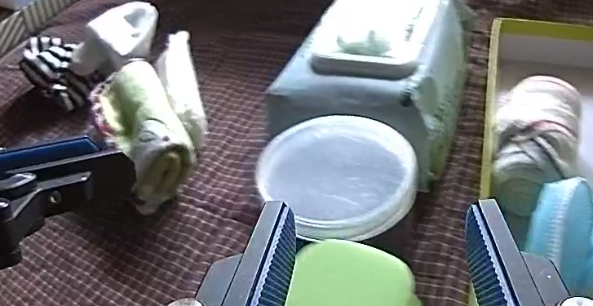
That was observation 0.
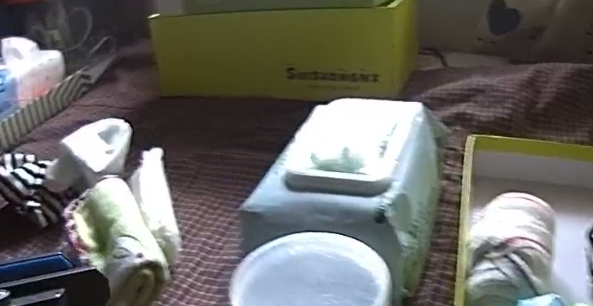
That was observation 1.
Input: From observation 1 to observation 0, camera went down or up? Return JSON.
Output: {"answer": "down"}
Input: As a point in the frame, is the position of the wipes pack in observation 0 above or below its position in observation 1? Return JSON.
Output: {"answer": "above"}
